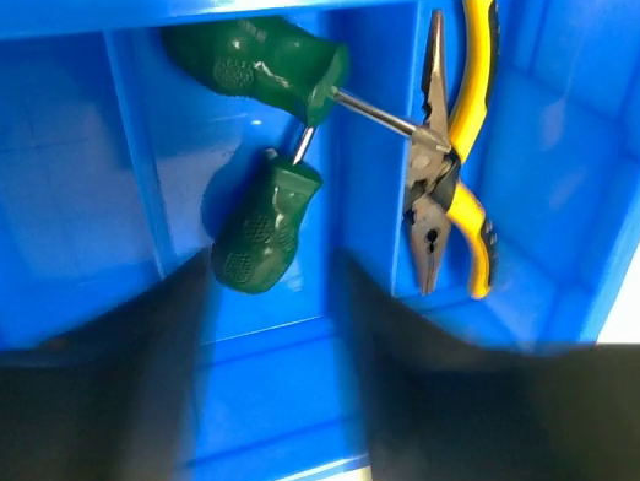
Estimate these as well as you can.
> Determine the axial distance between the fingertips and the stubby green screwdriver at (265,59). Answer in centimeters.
4.9
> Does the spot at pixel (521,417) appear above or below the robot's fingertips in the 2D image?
Below.
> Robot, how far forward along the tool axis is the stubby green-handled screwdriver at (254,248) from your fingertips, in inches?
1.0
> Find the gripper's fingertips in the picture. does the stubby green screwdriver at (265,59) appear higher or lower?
Higher.
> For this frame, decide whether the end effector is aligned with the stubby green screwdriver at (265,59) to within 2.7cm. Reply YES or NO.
NO.
